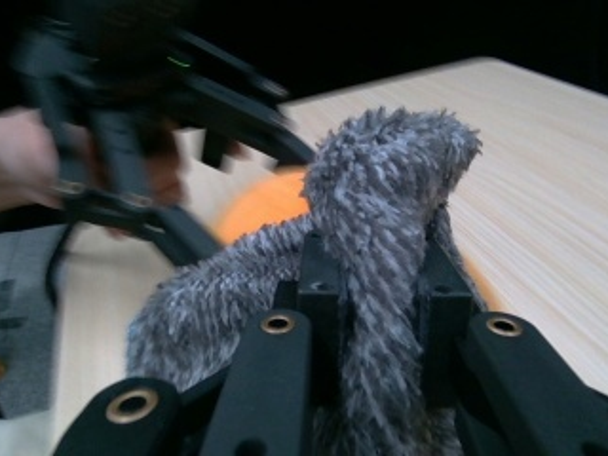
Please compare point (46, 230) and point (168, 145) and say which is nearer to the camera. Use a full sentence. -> Comparing point (46, 230) and point (168, 145), the smaller distance from the camera belongs to point (168, 145).
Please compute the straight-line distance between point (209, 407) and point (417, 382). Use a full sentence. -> Taking depth into account, point (209, 407) and point (417, 382) are 0.036 metres apart.
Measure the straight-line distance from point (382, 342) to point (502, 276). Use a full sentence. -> A straight line from point (382, 342) to point (502, 276) would be 0.233 metres long.
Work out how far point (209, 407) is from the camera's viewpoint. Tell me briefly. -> The depth at point (209, 407) is 0.068 metres.
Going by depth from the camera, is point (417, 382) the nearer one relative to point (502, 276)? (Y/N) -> Y
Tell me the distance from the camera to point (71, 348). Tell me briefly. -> Measured from the camera, point (71, 348) is 0.267 metres away.
